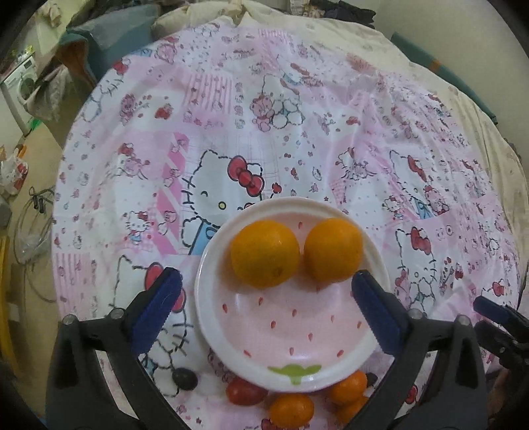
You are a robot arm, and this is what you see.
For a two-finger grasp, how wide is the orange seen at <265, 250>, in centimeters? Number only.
5.9
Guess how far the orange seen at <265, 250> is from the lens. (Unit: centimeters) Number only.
16.0
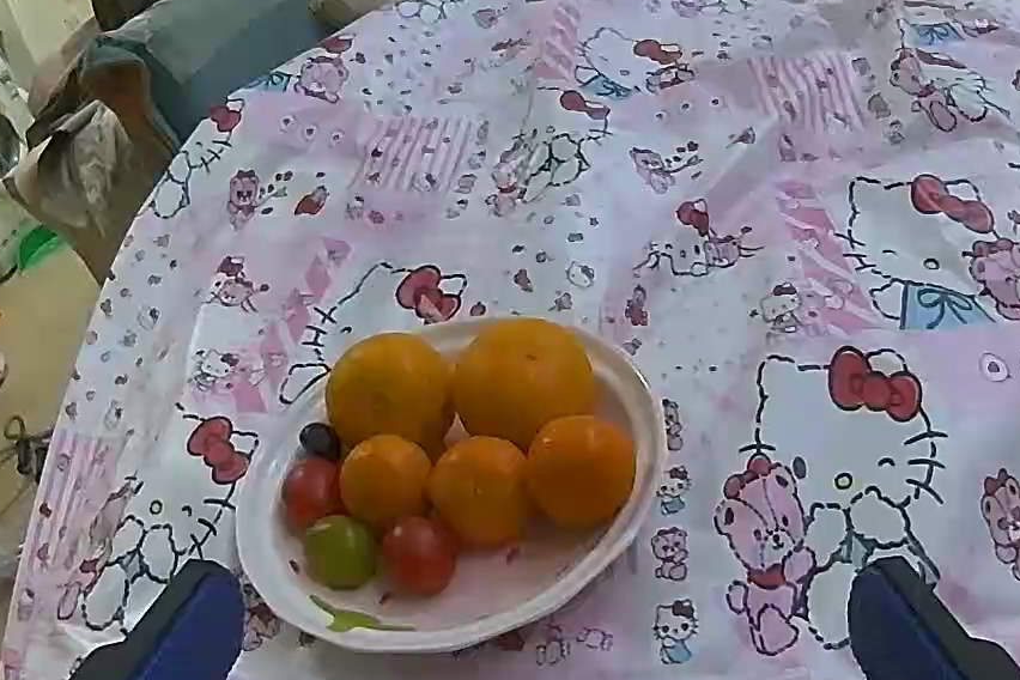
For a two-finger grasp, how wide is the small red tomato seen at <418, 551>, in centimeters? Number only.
3.1
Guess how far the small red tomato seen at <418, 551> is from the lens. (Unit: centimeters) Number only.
28.8
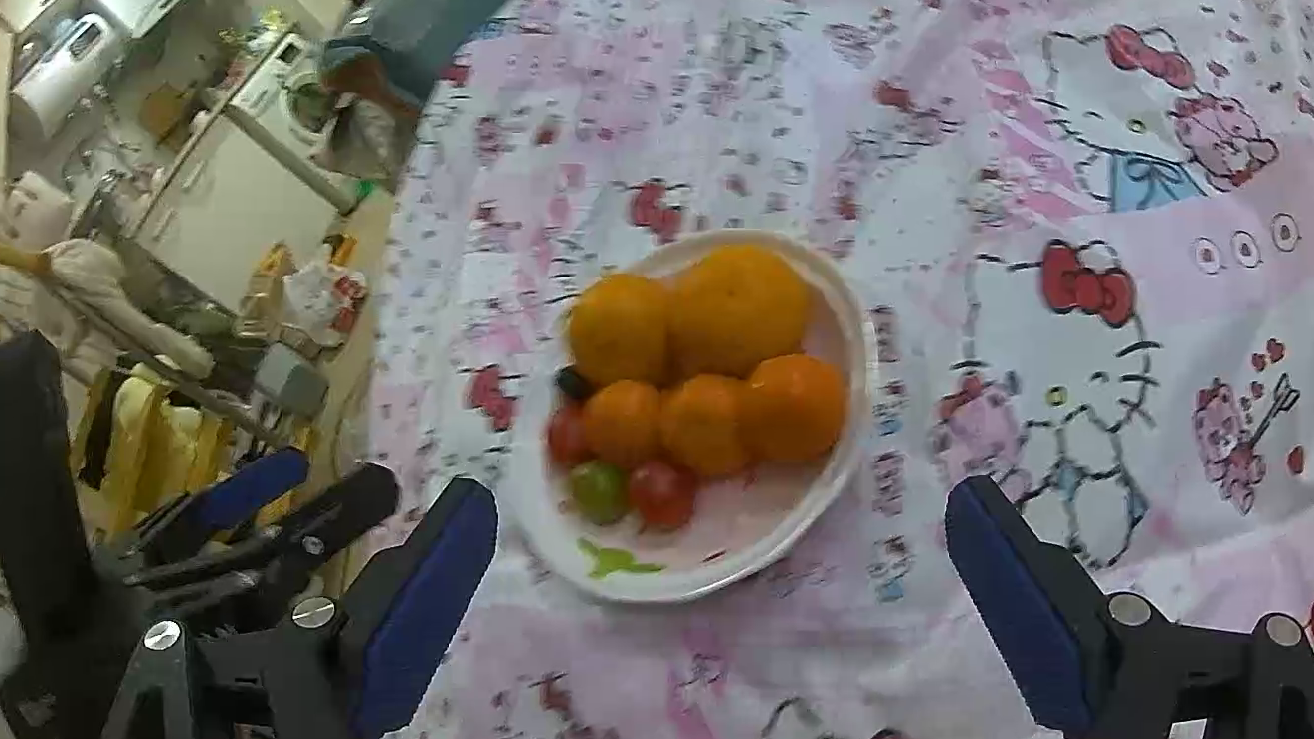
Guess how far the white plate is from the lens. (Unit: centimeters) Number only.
25.7
